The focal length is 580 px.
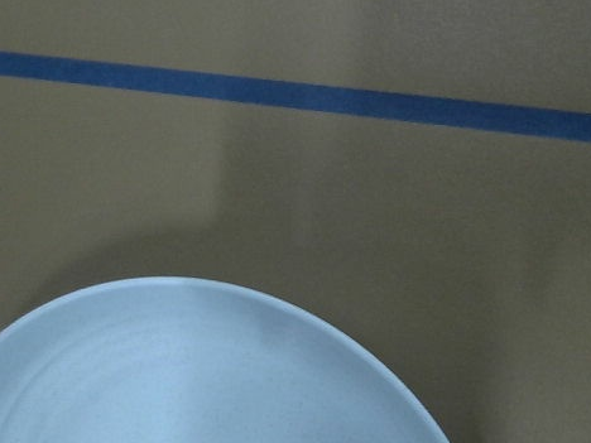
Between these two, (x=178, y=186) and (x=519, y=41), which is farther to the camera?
(x=178, y=186)

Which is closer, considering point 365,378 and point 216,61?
point 365,378

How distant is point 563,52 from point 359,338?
5.05 inches

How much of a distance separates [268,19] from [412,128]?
0.225 feet

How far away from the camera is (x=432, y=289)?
216mm

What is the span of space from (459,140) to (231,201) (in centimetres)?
9.0

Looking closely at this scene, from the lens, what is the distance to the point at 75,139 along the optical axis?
0.24 meters

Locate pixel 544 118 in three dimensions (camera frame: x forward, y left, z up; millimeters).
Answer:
(204, -89, 37)

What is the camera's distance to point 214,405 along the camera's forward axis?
0.23 metres

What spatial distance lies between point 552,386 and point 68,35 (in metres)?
0.23

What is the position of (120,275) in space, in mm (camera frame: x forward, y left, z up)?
(243, 71, -22)

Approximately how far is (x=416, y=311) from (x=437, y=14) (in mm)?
110

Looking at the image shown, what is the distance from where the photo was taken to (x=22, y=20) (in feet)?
0.80

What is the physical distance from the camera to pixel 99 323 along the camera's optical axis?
22.2cm

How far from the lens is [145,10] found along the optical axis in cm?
23.3

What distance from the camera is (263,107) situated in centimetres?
22.5

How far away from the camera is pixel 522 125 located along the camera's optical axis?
20.5cm

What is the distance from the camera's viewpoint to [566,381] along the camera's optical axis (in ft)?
0.68

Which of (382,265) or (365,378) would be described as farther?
(382,265)

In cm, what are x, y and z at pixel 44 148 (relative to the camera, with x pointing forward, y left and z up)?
(24.5, 10.3, 3.0)
